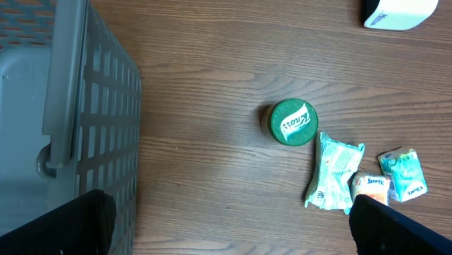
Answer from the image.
Query: Taking the point where the gripper's fingers meet when closed as the origin, give the x, y, z location of the green-lidded jar in millimeters along the camera axes, x right, y down, z forward.
Result: (81, -28, 240)
